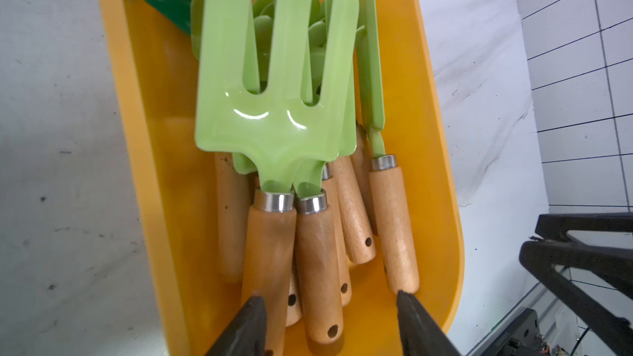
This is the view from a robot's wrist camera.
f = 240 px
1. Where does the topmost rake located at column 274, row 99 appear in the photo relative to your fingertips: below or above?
above
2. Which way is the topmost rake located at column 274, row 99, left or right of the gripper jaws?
left
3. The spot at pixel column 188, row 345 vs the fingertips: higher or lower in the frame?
lower
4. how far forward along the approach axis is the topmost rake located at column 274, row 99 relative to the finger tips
roughly 1.8 in
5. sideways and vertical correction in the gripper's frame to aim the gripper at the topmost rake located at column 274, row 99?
left by 0.9 in and up by 2.5 in
